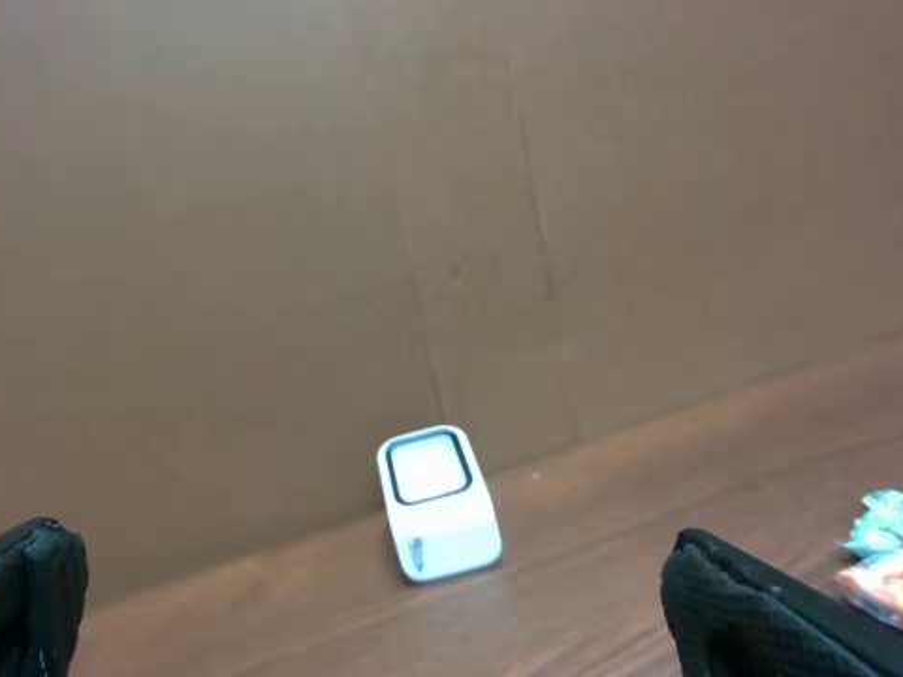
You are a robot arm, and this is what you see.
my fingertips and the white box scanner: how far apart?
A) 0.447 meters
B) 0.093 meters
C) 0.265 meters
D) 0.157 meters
A)
